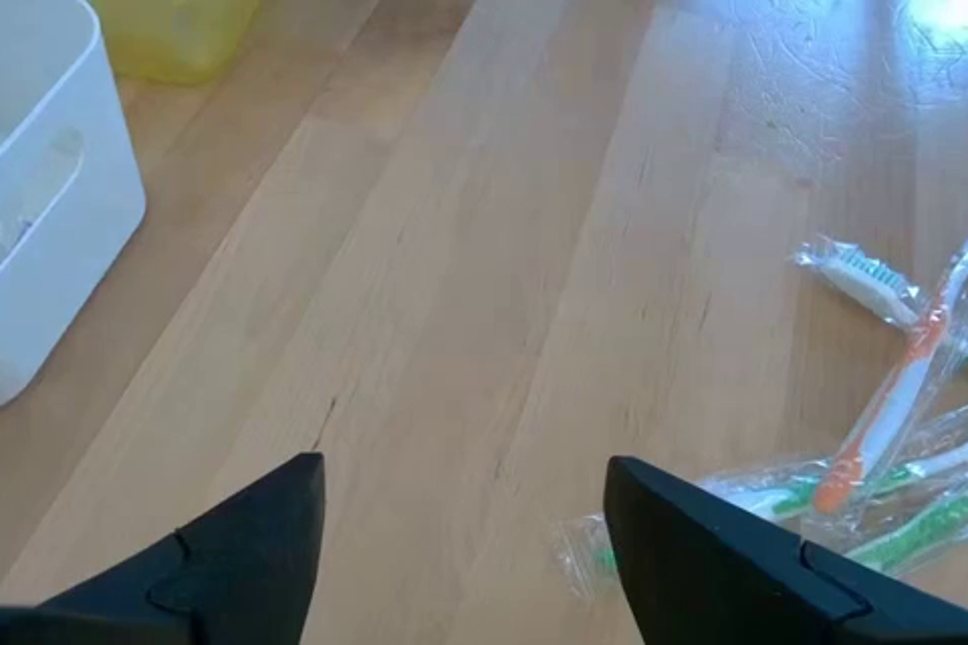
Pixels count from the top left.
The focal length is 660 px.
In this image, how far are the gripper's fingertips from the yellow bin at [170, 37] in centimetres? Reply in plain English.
The straight-line distance between the gripper tips and the yellow bin is 28.4 cm.

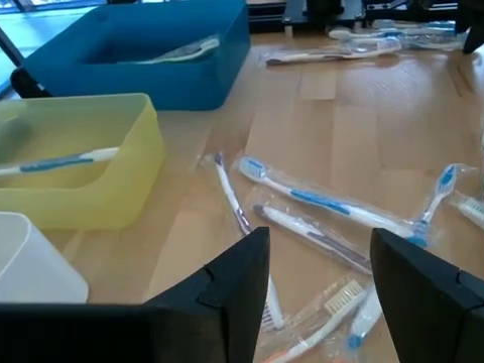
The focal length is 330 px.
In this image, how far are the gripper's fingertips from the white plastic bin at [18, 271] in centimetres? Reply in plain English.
The straight-line distance between the gripper tips and the white plastic bin at [18, 271] is 19.2 cm.

